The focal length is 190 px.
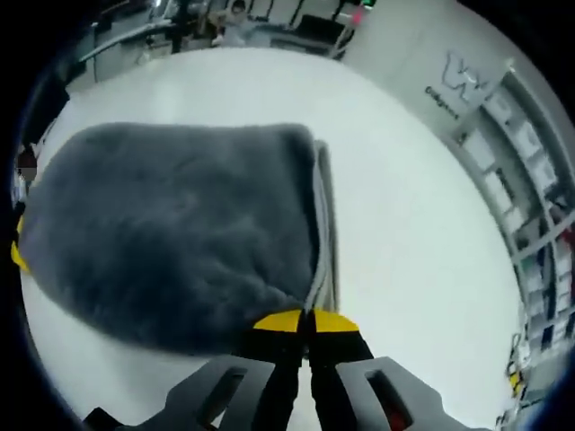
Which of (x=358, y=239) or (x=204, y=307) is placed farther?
(x=358, y=239)

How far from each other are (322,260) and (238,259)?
0.059m

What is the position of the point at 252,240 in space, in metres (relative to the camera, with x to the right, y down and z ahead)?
(-0.031, 0.011, 0.125)

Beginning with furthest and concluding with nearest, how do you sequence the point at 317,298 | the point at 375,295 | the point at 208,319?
1. the point at 375,295
2. the point at 317,298
3. the point at 208,319

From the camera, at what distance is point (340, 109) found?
32.2cm

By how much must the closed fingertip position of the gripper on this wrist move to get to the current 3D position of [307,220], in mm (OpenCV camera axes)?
(-5, -58, 18)

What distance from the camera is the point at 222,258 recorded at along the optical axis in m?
0.113

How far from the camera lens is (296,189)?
15.3 cm

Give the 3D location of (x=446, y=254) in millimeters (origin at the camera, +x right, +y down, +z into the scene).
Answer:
(225, 48, 226)

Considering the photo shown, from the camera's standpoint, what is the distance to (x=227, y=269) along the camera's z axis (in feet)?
0.366

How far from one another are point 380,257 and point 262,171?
0.138 metres

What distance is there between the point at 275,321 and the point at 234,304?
0.033 metres

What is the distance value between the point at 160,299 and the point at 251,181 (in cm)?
10.9

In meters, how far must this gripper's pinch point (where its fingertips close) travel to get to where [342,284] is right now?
0.033

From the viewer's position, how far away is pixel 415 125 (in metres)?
0.533

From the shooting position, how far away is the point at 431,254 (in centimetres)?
21.1

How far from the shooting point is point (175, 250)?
0.334 ft

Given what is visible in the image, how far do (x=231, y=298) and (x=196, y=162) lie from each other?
0.107 m

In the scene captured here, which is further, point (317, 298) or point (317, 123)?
point (317, 123)

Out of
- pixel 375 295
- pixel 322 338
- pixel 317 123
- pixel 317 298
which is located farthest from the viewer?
pixel 317 123

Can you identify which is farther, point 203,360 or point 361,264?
point 361,264

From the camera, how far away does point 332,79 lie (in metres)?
0.449

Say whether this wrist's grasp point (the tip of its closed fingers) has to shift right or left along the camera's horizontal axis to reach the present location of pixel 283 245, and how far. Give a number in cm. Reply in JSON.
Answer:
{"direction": "left", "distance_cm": 2.2}

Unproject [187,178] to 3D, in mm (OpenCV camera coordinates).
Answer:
(-85, -34, 125)

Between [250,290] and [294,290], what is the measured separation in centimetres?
3.0

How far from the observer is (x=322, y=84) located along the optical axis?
15.09 inches

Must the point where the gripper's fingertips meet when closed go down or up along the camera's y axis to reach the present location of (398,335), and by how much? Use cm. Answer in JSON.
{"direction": "down", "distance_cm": 5.2}
